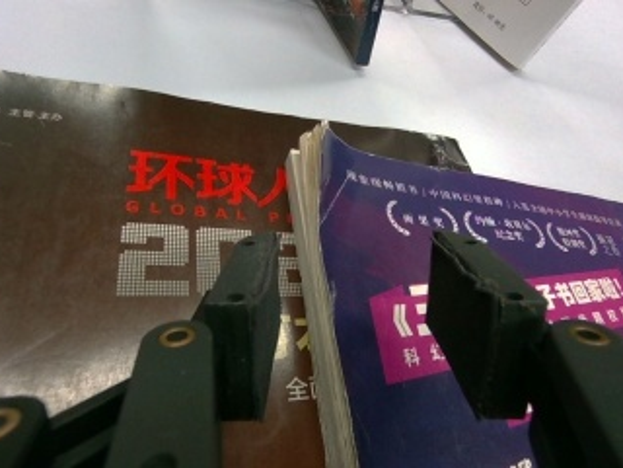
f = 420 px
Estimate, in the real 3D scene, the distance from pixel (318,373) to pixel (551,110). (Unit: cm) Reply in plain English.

The distance of pixel (318,373) from pixel (551,110) is about 24.7cm.

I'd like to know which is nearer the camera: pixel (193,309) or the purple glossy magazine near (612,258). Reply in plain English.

Between the purple glossy magazine near (612,258) and pixel (193,309), the nearer to the camera turns out to be pixel (193,309).

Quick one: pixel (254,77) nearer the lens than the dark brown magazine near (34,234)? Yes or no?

No

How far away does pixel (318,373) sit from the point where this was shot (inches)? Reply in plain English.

Looking through the camera, pixel (318,373) is about 4.4in away.

